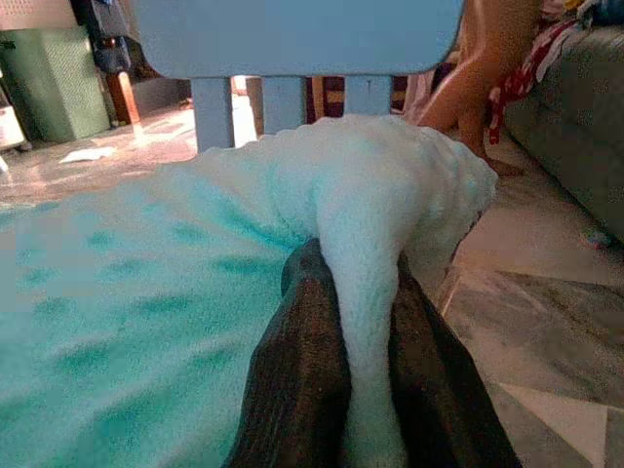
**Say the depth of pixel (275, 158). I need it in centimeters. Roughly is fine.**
13 centimeters

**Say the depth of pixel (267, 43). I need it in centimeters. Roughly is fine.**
39 centimeters

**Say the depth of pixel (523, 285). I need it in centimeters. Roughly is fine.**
82 centimeters

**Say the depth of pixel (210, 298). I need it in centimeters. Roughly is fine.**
10 centimeters

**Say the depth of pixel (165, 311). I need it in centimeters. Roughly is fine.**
10 centimeters

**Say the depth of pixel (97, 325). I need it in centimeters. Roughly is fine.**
9 centimeters

